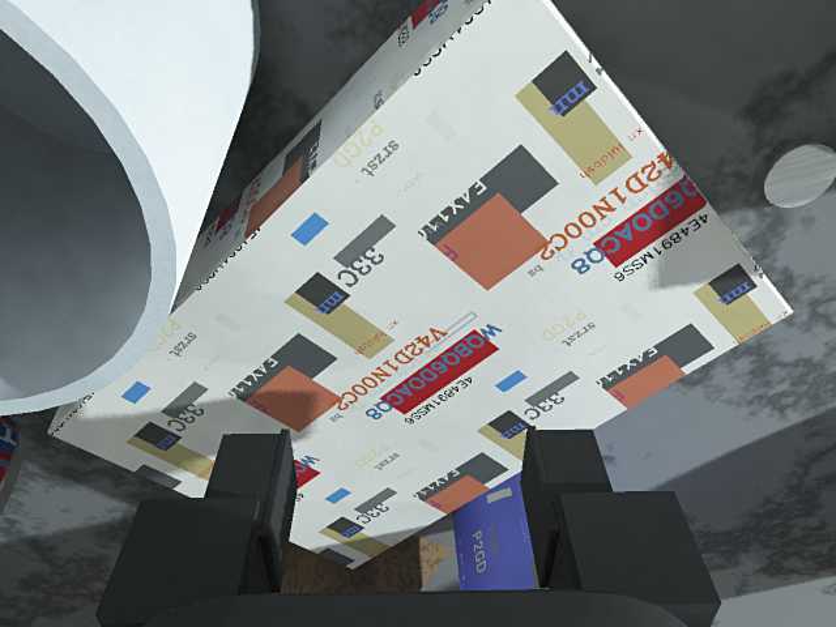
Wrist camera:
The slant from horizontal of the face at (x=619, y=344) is 0 degrees.
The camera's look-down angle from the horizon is 50 degrees.
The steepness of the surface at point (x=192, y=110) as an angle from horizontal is 90 degrees.
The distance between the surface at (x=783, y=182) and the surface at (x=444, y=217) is 9.6 centimetres.
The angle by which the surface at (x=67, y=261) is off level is 90 degrees.
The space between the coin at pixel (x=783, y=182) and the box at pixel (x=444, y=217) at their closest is 1.2 centimetres.
